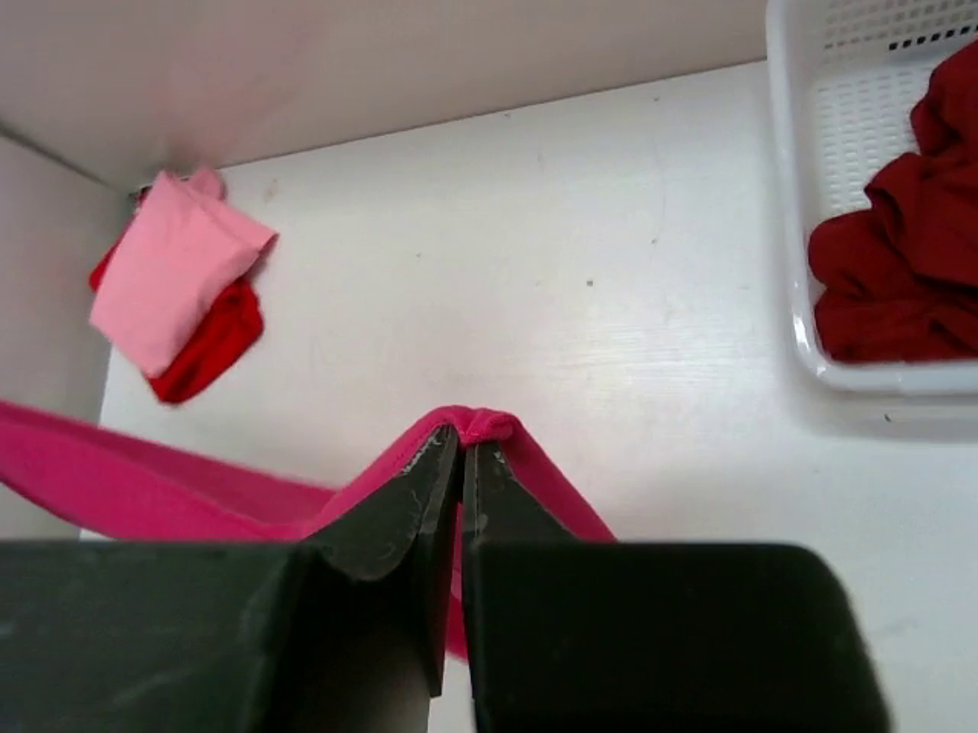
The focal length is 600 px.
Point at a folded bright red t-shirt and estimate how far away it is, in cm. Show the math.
Pixel: (208, 348)
Endpoints: (158, 396), (257, 298)
Apparent size = √((257 - 158)² + (396 - 298)²) = 139 px
Real size ≈ 18.1 cm
Distance from the camera = focal length × real size / apparent size = 600 × 18.1 / 139 = 78.1 cm
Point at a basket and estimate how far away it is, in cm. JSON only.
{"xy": [795, 258], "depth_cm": 45.2}
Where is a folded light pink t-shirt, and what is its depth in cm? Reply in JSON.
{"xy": [170, 268], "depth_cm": 75.6}
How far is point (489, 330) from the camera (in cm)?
63.4
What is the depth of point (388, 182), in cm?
72.3
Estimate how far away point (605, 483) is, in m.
0.560
